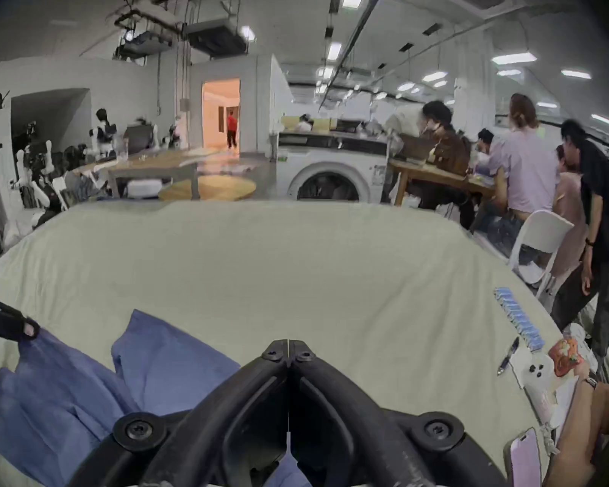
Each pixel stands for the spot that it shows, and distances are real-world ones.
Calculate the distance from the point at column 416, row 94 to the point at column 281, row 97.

Close to 4.844 m.

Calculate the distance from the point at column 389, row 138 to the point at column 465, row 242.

Close to 0.848 m.

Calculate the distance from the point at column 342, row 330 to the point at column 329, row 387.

Close to 0.259 m.

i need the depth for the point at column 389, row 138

The camera is 1.188 m from the point at column 389, row 138.

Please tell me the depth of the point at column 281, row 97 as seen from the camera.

5.926 m.

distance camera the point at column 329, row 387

About 0.070 m.

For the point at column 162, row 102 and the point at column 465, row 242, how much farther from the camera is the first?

My estimate is 3.345 m.

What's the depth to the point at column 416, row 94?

The camera is 5.930 m from the point at column 416, row 94.

